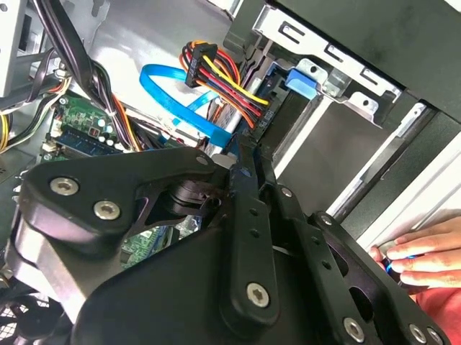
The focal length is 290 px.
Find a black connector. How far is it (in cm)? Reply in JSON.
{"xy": [202, 49], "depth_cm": 15.2}
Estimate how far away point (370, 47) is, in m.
0.129
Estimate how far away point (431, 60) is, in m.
0.132
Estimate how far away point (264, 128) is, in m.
0.159
